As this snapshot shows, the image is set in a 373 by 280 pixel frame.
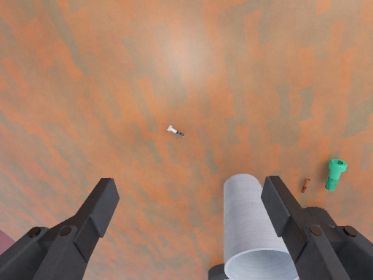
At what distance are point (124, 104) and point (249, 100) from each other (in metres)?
0.134

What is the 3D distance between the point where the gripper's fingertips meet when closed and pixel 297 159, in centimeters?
16.3

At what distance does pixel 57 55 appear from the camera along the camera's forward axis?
174 millimetres

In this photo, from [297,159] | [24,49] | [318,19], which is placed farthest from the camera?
[297,159]

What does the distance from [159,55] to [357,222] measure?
35.5cm

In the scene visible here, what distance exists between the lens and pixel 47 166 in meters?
0.248

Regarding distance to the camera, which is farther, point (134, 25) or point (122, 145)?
point (122, 145)

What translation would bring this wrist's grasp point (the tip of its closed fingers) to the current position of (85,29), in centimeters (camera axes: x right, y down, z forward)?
(-9.4, -13.4, 4.2)

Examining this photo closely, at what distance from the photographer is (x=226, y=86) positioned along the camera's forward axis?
0.177 metres

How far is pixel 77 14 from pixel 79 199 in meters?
0.249

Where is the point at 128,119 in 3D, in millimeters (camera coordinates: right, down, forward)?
(-67, -24, 203)

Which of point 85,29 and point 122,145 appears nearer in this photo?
point 85,29

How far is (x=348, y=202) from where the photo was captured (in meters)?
0.242

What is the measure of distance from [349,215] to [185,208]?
23.7 cm

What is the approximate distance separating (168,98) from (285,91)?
0.119 meters

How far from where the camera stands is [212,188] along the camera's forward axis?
24.7 cm

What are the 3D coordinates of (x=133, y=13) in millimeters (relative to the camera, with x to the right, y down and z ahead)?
(-46, -110, 153)

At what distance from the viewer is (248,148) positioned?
0.691 feet

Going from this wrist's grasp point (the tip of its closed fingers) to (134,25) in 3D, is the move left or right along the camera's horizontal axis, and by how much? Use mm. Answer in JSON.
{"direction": "left", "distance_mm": 48}

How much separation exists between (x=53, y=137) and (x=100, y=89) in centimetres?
9.9

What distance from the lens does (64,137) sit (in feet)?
0.728

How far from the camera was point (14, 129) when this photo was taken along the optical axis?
0.221 meters

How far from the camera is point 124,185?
25.6cm

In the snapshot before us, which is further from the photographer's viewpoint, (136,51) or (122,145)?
(122,145)

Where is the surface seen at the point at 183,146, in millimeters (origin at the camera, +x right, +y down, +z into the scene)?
(-4, 8, 216)

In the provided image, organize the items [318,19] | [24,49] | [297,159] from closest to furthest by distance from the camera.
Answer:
[318,19] < [24,49] < [297,159]
